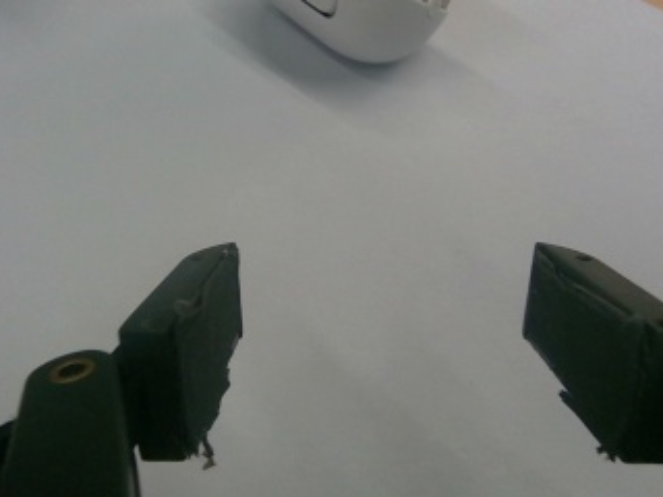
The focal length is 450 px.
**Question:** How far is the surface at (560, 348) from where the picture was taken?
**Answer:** 8.4 cm

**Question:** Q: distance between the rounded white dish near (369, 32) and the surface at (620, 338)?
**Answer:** 20.3 cm

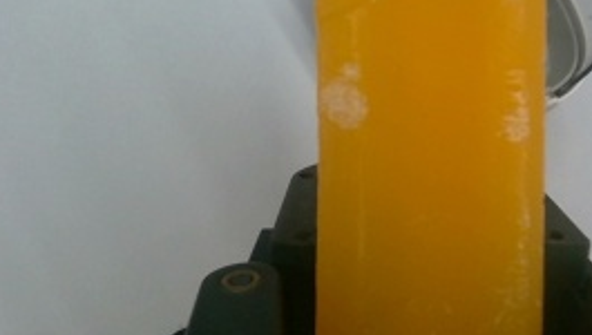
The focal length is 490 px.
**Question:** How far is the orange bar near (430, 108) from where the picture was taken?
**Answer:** 6.6 cm

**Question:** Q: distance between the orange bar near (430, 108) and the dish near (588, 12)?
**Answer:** 15.0 cm

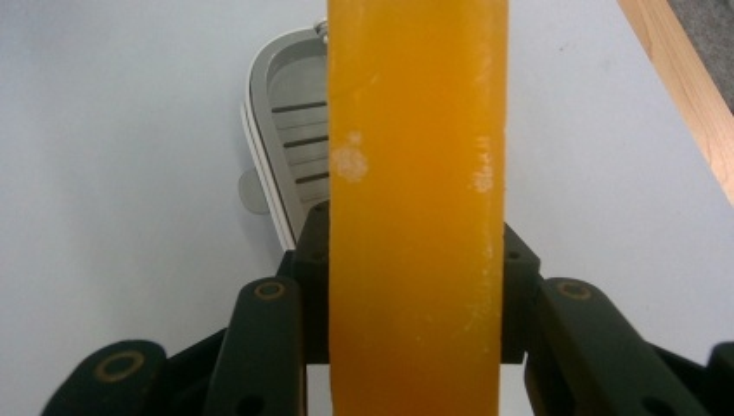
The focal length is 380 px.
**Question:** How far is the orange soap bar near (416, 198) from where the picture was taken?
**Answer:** 6.8 cm

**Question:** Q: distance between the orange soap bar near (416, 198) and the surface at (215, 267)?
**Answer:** 14.6 cm

